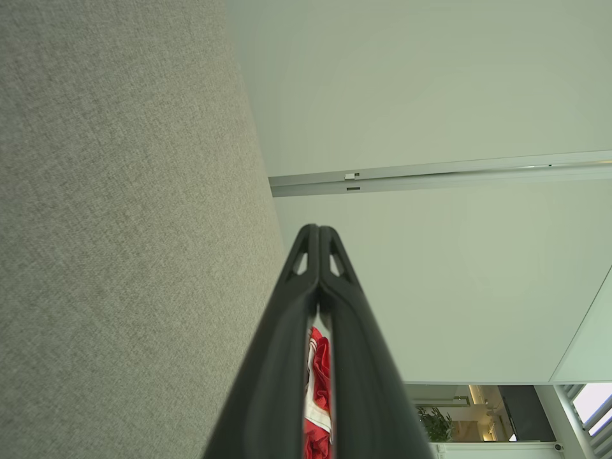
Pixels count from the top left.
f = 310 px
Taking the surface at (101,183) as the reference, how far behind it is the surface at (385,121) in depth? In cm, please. 49.4
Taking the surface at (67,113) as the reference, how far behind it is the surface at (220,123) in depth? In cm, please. 14.8
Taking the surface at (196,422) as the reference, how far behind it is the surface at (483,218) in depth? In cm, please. 54.4
